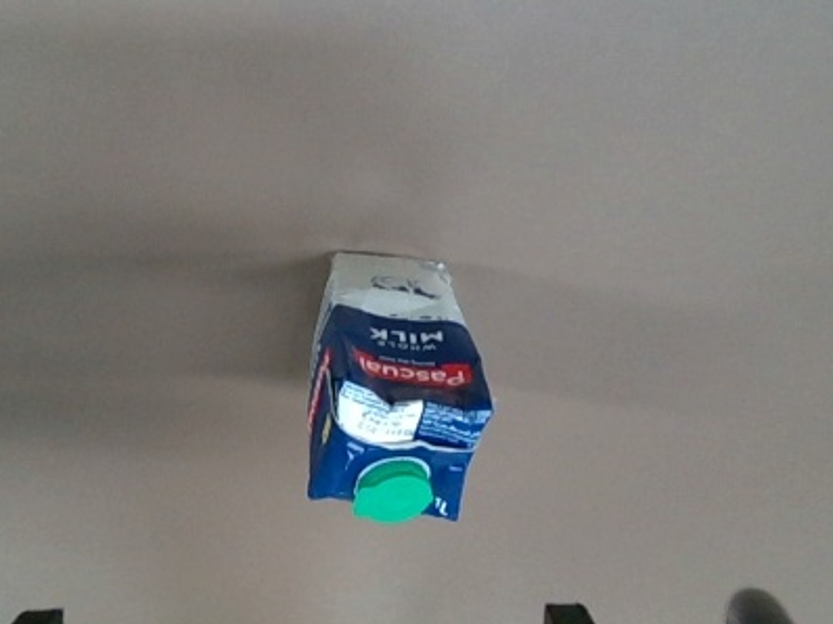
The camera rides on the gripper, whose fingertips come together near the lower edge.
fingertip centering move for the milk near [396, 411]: right 2.8 centimetres, up 0.5 centimetres
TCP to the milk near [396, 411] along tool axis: 16.8 centimetres
